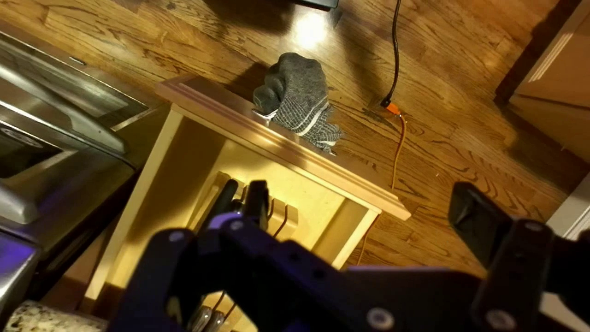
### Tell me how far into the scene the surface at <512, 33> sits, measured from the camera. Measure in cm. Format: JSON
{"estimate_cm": 120.9}

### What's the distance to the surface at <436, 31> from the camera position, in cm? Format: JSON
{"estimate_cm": 118.7}

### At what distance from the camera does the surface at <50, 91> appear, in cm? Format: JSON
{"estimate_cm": 67.5}

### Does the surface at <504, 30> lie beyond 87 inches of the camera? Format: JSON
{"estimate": false}

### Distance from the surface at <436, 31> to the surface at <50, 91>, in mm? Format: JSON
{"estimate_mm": 1153}

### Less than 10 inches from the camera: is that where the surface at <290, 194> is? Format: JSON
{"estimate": false}

